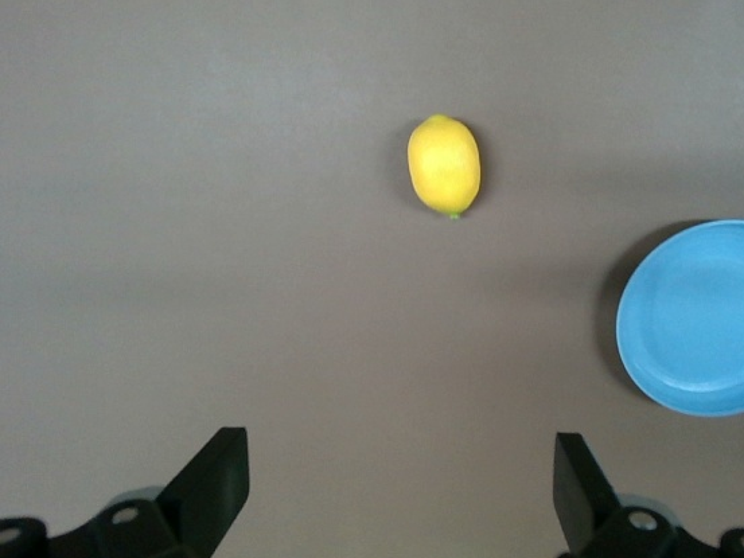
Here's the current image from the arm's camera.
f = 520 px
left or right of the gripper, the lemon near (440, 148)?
Right.

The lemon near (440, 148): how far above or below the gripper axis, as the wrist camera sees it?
Up by 13.3 centimeters.

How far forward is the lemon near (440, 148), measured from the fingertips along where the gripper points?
Approx. 28.9 centimeters.

